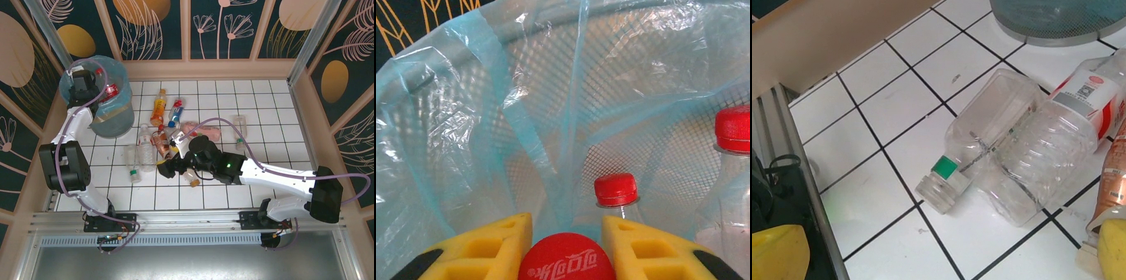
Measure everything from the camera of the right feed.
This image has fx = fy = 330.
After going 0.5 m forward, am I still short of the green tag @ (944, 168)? no
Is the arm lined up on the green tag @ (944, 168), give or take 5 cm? no
